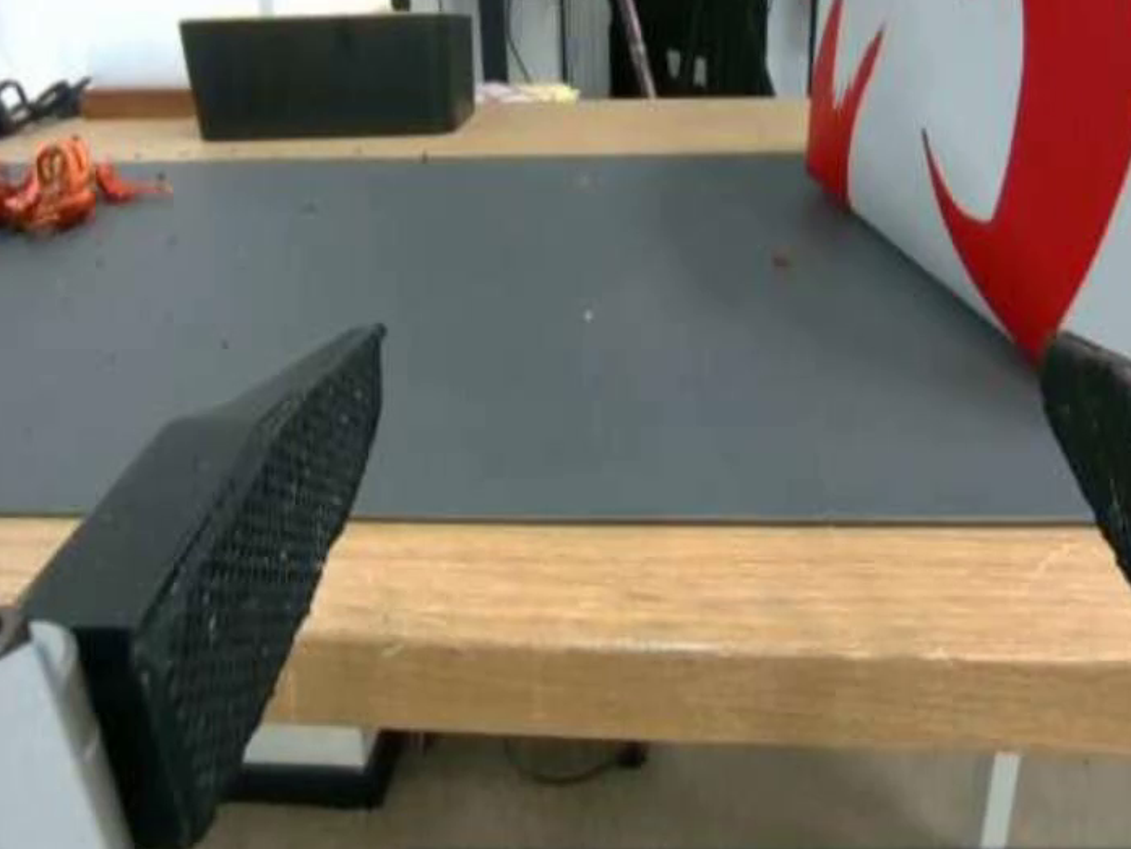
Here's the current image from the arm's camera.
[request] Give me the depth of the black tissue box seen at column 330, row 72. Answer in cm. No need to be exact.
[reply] Around 66 cm.
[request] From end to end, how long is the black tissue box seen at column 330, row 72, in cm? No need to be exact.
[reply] 24 cm.
